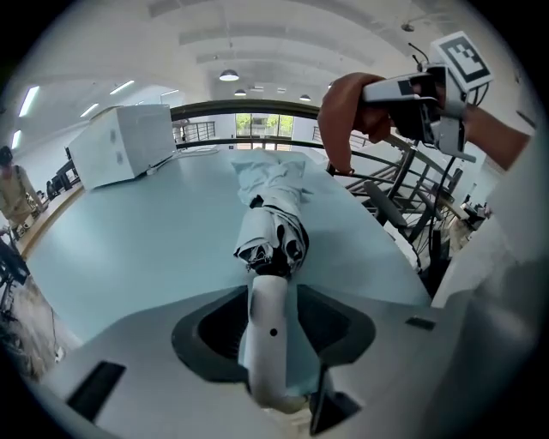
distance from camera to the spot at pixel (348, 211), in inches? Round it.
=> Maybe 11 inches.
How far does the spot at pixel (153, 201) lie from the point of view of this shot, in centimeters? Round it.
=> Around 23 centimeters.
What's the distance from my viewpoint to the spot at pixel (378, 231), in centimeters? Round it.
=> 23 centimeters or so.
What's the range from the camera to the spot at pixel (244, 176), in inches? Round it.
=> I'd say 7 inches.
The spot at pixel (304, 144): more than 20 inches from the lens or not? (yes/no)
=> Yes.
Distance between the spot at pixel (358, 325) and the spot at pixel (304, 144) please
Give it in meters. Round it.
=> Approximately 0.92 meters.
